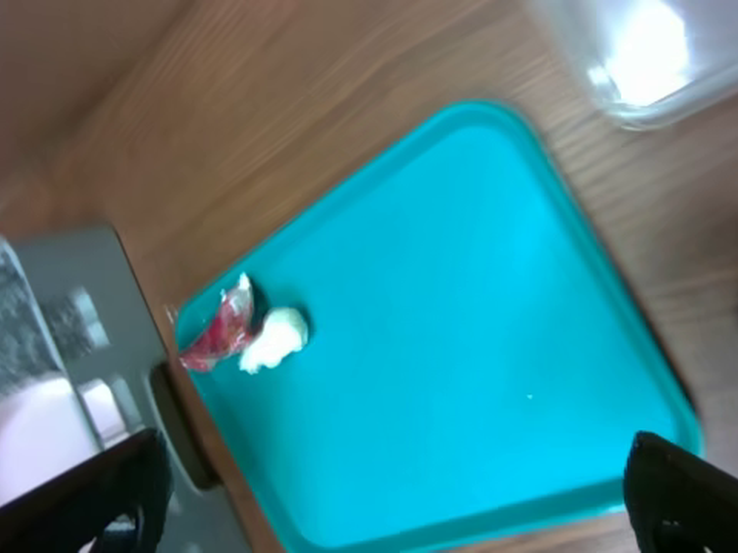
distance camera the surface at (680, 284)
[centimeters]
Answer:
Roughly 30.4 centimeters.
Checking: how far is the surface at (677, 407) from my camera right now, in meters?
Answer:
Roughly 0.314 meters.
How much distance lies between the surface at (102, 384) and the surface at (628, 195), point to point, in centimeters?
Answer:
Roughly 50.9 centimeters.
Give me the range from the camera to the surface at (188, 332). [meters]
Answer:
Roughly 0.531 meters.
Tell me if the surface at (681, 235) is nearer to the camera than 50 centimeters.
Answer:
Yes.
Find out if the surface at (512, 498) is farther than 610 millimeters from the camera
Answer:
No.
